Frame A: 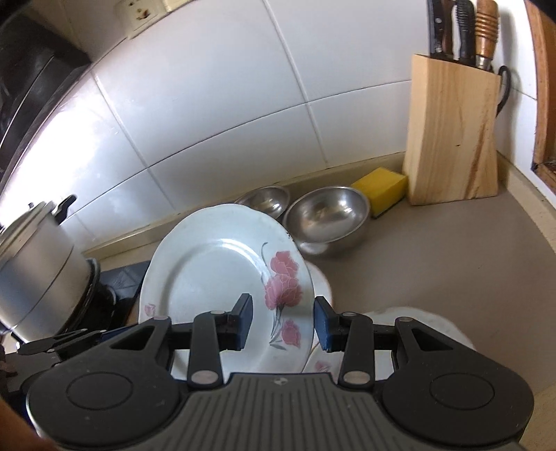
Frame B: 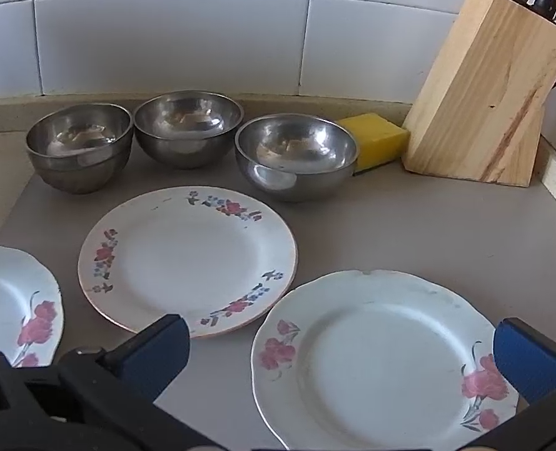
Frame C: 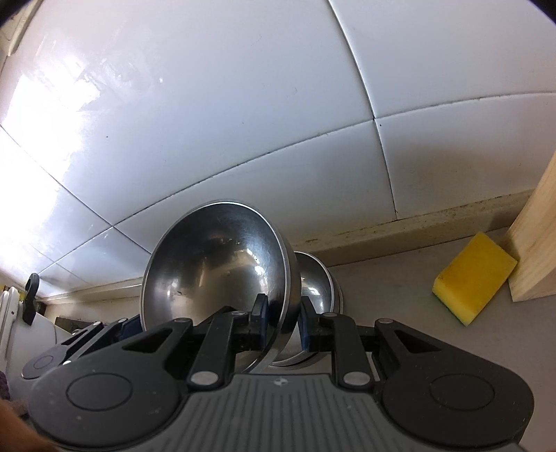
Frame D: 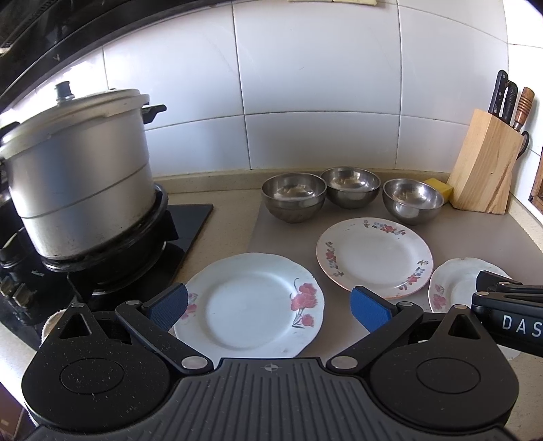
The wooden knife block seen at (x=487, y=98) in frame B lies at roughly 0.430 m from the camera.
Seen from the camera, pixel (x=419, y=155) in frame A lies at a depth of 0.293 m.
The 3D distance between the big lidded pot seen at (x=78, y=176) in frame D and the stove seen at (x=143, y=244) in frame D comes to 0.141 m.
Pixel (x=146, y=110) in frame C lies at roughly 0.161 m from the camera.
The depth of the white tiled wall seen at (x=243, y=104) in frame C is 0.162 m.
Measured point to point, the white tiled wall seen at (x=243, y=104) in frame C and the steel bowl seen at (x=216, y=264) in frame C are 0.114 m apart.
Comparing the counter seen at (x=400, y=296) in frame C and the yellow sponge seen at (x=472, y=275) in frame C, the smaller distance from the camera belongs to the yellow sponge.
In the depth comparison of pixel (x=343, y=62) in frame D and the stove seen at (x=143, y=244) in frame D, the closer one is the stove seen at (x=143, y=244) in frame D.
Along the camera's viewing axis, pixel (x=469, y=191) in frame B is 0.479 m out.
